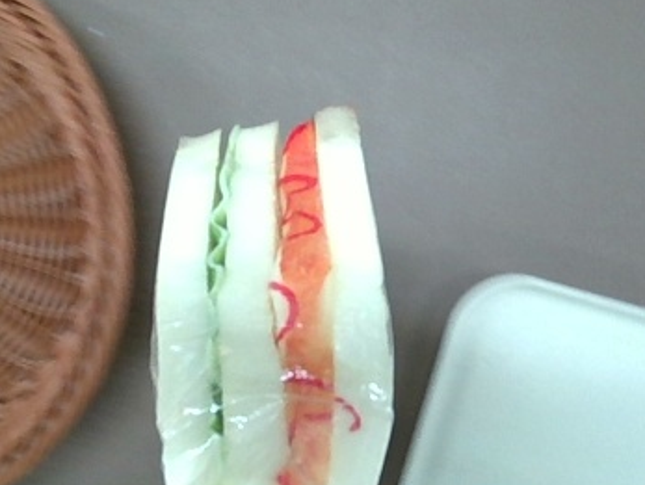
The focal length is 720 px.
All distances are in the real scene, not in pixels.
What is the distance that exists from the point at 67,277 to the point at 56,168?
55 millimetres

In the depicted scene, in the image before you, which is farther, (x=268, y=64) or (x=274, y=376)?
(x=268, y=64)

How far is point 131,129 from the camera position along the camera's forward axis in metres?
0.377

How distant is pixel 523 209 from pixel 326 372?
0.253 meters

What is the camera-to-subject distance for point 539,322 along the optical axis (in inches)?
14.26

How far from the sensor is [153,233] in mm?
377

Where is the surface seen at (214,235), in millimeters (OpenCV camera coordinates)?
(-22, -1, 151)

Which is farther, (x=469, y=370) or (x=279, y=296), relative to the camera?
(x=469, y=370)

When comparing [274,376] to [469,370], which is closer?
[274,376]

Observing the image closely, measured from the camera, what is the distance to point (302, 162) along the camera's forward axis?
6.30 inches

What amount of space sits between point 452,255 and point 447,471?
11.3 centimetres

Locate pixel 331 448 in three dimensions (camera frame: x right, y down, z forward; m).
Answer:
(0.002, 0.038, 0.131)

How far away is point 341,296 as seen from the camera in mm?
142

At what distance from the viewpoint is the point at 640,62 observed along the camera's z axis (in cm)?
35.8

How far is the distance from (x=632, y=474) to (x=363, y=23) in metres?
0.268

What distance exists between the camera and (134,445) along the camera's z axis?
383 millimetres

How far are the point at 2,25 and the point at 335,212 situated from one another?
26.1 centimetres

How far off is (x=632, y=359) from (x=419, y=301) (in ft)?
0.367

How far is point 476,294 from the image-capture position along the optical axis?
361 mm

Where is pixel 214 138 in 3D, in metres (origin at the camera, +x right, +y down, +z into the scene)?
(-0.025, -0.024, 0.171)

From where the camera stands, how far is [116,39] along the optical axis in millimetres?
376
